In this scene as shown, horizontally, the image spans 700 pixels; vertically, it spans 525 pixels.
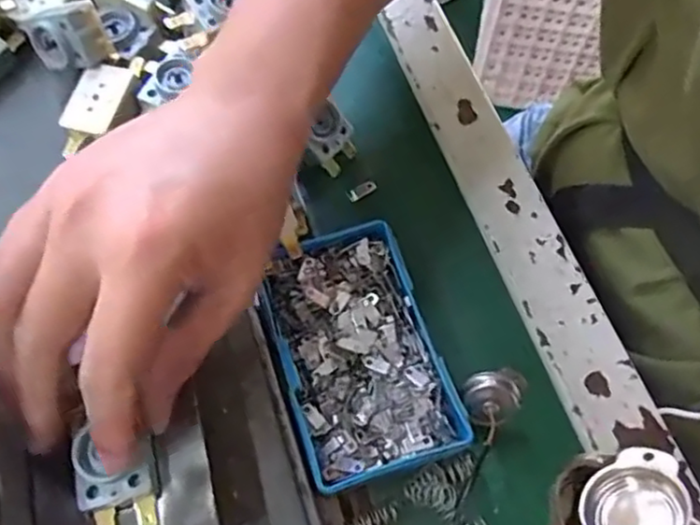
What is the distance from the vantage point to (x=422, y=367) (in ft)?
0.987

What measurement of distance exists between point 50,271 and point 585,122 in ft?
1.030

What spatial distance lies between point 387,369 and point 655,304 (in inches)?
5.60

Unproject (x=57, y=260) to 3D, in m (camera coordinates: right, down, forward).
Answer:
(-0.094, -0.001, 0.204)

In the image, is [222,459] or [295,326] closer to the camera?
[222,459]

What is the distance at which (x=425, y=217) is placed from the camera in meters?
0.356

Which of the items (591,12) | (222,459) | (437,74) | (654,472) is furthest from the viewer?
(591,12)

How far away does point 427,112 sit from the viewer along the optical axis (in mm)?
369

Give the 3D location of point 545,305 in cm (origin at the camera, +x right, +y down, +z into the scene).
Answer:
(9.8, 2.1, 32.4)

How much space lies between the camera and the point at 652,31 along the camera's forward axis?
1.013 feet

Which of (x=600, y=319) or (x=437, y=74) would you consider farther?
(x=437, y=74)

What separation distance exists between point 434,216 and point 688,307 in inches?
5.30

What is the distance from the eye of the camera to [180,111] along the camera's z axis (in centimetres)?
23.2

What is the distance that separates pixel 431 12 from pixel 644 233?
7.30 inches

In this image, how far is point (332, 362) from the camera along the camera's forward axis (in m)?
0.304

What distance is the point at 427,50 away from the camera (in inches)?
15.27

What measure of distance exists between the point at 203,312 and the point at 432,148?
0.181 metres

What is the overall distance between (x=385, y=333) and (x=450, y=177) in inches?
3.96

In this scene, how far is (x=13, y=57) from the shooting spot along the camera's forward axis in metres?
0.343

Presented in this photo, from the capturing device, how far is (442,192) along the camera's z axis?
1.166ft

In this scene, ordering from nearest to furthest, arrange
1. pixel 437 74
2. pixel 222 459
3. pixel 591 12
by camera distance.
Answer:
pixel 222 459 → pixel 437 74 → pixel 591 12

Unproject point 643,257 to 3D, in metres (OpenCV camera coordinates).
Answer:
(0.149, -0.003, 0.330)

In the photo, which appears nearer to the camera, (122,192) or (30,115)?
(122,192)
